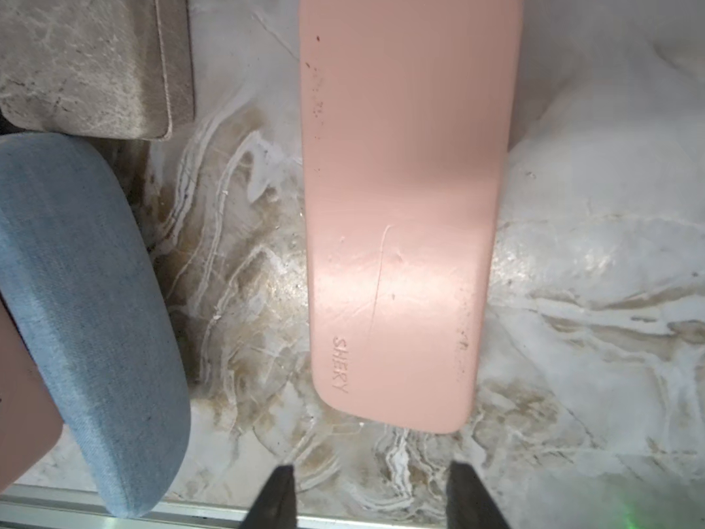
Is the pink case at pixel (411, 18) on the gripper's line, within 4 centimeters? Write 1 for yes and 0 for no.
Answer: 0
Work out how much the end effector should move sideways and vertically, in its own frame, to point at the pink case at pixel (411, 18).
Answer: Right: 1.0 centimeters, then up: 8.4 centimeters
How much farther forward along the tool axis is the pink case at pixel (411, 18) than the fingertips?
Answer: Approximately 8.0 centimeters
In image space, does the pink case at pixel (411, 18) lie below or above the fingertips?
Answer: Above
